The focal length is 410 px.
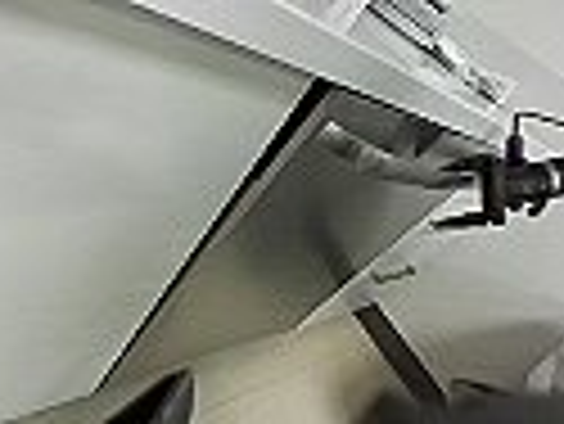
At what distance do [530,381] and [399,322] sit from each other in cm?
61.2

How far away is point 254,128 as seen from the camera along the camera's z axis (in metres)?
0.42

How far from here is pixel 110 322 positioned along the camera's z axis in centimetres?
62.0

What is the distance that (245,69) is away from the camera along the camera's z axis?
0.36 meters

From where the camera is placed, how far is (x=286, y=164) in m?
0.49

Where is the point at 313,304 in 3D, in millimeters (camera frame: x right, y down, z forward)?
(85, 256, 1138)

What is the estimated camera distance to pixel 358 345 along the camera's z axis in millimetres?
1561

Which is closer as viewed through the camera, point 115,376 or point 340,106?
point 340,106

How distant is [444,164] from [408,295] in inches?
36.36

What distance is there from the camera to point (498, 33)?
4.469 feet

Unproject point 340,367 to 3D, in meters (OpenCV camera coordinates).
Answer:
(0.197, 0.531, 1.412)

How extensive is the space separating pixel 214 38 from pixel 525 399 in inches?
11.56

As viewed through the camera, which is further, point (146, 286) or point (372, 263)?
point (372, 263)

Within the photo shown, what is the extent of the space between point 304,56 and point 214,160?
14.6 cm

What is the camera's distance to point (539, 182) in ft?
2.14

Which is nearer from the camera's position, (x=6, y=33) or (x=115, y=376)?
(x=6, y=33)

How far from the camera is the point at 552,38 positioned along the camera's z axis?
1.28 meters
